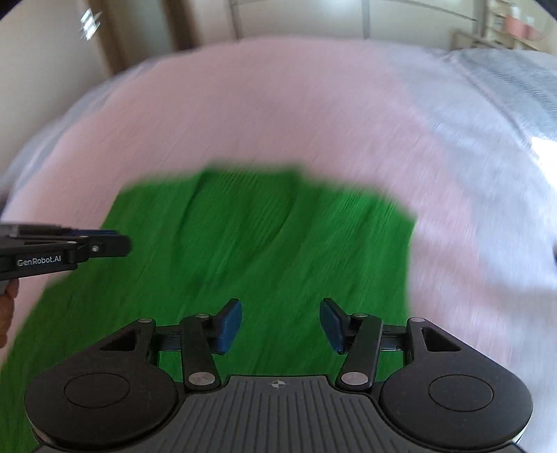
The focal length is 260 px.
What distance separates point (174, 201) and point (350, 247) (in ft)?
0.50

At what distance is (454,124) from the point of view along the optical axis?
0.24m

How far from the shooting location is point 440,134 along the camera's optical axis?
0.23 metres

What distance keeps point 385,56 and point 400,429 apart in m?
0.61

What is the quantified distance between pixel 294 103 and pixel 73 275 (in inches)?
12.06

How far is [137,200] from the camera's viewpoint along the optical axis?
0.22m

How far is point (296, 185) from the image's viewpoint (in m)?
0.20

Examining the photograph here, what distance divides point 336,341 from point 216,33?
205.2cm

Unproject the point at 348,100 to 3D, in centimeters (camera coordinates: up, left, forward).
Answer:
(17.7, -8.7, 28.2)

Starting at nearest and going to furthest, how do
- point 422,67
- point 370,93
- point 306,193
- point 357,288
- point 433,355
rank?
point 433,355 → point 357,288 → point 306,193 → point 370,93 → point 422,67

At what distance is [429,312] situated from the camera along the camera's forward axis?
131 millimetres

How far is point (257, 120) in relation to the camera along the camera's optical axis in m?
0.27

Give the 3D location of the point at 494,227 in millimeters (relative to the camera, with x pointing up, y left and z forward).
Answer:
(12, -171, 152)

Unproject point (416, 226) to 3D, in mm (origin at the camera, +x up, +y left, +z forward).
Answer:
(11, -99, 168)

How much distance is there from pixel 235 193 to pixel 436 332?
6.93 inches

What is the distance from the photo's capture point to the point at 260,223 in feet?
0.62

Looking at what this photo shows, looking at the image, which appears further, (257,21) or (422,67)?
(257,21)

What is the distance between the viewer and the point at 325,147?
0.23m

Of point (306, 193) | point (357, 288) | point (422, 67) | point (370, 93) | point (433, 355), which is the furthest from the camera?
point (422, 67)

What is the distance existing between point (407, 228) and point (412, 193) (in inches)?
1.35

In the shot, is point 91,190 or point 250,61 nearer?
point 91,190

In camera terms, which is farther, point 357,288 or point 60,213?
point 60,213

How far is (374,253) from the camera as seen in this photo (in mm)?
163
